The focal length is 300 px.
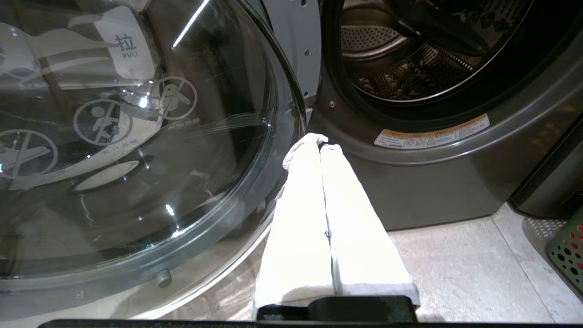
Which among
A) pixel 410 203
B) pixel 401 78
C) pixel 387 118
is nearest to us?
pixel 387 118

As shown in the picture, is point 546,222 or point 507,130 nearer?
point 507,130

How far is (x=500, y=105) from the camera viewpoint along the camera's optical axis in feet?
1.960

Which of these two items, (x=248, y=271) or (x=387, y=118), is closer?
(x=387, y=118)

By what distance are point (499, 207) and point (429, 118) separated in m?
0.431

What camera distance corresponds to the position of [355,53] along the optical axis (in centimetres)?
101.3

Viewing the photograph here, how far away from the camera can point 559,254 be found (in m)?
0.741

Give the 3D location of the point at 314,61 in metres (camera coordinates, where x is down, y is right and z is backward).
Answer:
(-0.142, 0.030, -0.398)

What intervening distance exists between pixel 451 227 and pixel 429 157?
1.118 feet

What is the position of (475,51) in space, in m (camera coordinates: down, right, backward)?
(-0.296, 0.466, -0.748)

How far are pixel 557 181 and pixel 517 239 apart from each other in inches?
7.29

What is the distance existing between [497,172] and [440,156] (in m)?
0.193

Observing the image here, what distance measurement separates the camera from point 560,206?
827 mm

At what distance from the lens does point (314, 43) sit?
0.380m

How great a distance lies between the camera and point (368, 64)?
1.003 metres

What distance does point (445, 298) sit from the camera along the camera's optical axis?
2.387 feet

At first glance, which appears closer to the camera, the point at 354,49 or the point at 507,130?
the point at 507,130

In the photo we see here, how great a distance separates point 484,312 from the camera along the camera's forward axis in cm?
70.2

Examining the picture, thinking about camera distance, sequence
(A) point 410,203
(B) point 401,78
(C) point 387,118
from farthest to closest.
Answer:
1. (B) point 401,78
2. (A) point 410,203
3. (C) point 387,118

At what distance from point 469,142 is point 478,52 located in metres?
0.274

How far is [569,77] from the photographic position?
550 millimetres

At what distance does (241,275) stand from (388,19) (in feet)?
3.026

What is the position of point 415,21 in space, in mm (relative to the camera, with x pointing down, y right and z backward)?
(-473, 397, -953)
